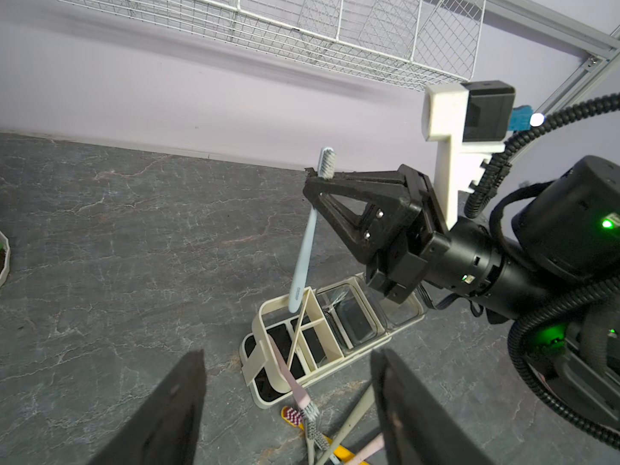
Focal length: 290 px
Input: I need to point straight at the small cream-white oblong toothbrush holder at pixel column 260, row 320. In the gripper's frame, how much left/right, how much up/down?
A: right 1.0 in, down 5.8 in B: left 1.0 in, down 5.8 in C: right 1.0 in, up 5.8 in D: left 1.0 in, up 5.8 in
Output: B: left 1.0 in, down 5.8 in
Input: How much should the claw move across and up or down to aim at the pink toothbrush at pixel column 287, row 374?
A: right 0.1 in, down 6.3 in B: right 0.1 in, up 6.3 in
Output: A: right 0.1 in, down 6.3 in
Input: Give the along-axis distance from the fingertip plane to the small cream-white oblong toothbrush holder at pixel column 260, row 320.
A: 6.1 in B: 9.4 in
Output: A: 6.1 in
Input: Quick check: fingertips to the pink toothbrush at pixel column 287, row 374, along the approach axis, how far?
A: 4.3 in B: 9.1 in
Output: A: 4.3 in
